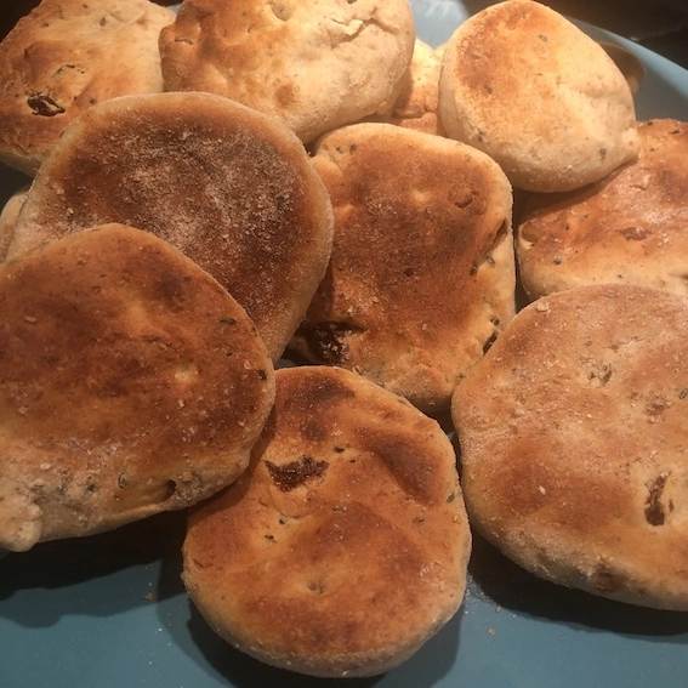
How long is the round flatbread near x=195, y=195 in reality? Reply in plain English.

Along its longest axis, the round flatbread near x=195, y=195 measures 6.9 centimeters.

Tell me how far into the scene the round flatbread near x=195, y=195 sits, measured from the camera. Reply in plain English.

The round flatbread near x=195, y=195 appears at a camera distance of 26.9 centimeters.

